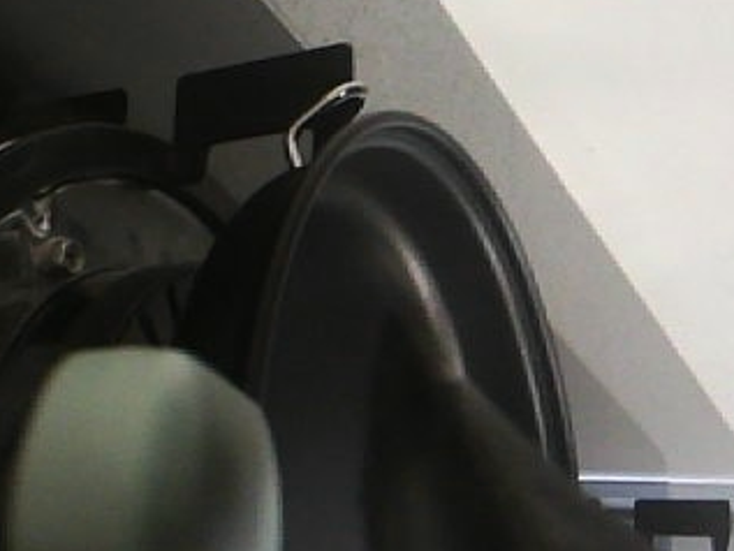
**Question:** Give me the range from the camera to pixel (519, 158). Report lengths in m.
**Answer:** 0.625 m

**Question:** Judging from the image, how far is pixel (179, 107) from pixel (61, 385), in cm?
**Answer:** 19.7 cm

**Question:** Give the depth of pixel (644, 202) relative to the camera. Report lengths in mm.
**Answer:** 706 mm

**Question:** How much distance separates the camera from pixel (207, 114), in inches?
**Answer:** 11.3 in

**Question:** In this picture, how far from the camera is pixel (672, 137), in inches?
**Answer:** 24.7 in

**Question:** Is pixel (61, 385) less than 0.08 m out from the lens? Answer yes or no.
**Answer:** no

